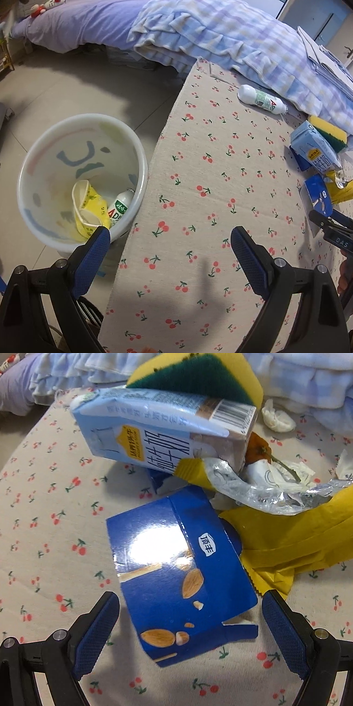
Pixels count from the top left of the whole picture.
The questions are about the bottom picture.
Would you say the spot at pixel column 163, row 484 or the spot at pixel column 276, row 617 is farther from the camera?
spot at pixel column 163, row 484
I'm checking: the flattened blue carton @ column 175, row 567 further than 20 centimetres from the camera?
No.
Can you estimate how far the spot at pixel column 257, row 682 is from the flattened blue carton @ column 175, row 567? Use centimeters. A rough figure will do. Number only.
11
From where this photo was taken, how far away is the spot at pixel column 179, row 639? Use centimeters. A rough figure will do. Number only.
9
Find the depth of the spot at pixel column 228, row 648. Use centimeters. A rough figure will do. Number only.
11
